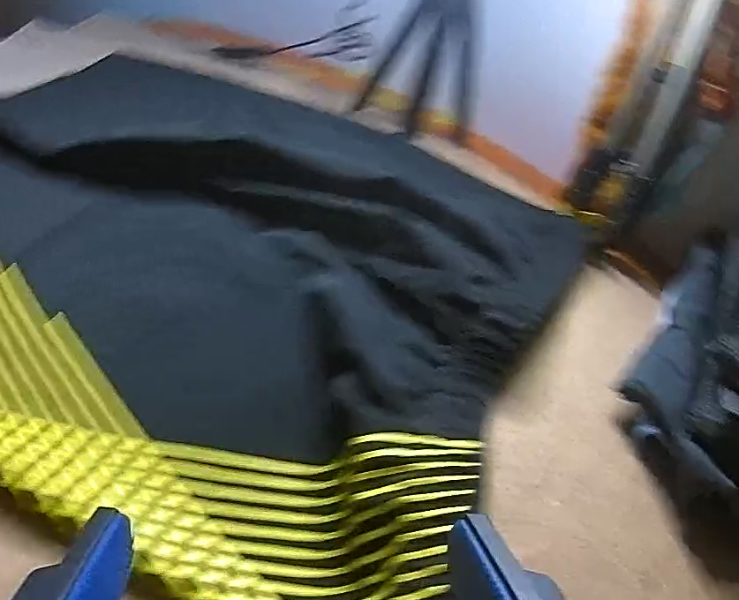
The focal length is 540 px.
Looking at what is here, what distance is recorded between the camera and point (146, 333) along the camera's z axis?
22.2 cm

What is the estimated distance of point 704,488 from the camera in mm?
218

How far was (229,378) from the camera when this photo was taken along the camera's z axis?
217mm

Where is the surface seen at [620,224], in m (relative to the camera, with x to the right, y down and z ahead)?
(0.197, -0.062, 0.394)

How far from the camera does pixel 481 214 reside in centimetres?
34.8

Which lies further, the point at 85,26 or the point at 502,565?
the point at 85,26

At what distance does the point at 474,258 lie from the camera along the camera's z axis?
0.971 feet

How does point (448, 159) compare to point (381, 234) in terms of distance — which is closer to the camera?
point (381, 234)

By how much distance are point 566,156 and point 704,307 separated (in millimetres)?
232

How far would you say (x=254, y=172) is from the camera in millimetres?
308

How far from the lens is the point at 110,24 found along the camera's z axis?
574 millimetres

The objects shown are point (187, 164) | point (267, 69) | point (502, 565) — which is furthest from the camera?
point (267, 69)

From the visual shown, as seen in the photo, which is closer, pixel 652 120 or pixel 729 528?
pixel 729 528

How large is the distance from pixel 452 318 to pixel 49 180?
0.249 m

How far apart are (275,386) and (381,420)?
0.168 ft

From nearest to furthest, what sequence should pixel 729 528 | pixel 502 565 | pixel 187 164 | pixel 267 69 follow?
pixel 502 565
pixel 729 528
pixel 187 164
pixel 267 69

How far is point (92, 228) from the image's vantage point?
26.4 centimetres

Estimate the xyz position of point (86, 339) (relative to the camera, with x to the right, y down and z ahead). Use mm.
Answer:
(-121, 15, 211)

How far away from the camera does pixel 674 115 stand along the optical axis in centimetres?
35.6

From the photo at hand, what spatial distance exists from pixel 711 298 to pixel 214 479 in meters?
0.324

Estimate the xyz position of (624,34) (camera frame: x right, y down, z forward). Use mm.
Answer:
(224, -228, 392)

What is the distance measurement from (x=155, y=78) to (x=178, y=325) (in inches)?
12.10

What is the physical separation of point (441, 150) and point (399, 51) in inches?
3.71
